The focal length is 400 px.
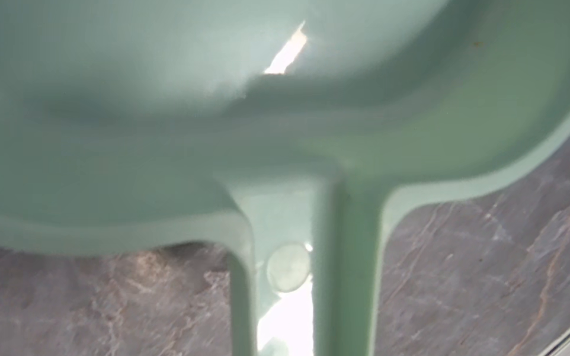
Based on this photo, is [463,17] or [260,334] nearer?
[260,334]

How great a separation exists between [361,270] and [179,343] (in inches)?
2.90

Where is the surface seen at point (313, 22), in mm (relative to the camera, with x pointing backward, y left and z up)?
(-89, -6, 31)

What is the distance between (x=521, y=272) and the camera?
18.2 centimetres

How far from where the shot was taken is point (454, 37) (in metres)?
0.102

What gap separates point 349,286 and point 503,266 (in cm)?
12.2

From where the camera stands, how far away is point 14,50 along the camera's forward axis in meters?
0.069

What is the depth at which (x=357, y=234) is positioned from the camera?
3.01 inches

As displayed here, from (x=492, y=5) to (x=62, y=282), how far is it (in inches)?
4.80

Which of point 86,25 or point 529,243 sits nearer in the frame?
point 86,25

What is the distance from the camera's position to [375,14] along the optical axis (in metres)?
0.094

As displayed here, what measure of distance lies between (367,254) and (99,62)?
0.201ft

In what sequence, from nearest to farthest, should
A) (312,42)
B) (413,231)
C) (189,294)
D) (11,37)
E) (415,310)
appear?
(11,37), (312,42), (189,294), (413,231), (415,310)

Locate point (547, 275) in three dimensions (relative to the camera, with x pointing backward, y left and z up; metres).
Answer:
(-0.192, -0.116, -0.042)

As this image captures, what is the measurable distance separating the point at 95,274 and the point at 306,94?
0.069 m

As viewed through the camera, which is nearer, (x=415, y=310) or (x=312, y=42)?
(x=312, y=42)

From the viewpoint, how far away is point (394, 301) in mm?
156

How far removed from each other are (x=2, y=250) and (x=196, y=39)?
0.065 meters

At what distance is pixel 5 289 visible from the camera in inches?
3.56

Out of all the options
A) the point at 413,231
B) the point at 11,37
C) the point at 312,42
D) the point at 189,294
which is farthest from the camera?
the point at 413,231

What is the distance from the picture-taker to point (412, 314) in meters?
0.165

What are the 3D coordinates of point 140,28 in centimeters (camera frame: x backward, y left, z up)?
(-7.6, 2.8, 2.7)

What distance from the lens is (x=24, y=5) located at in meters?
0.067
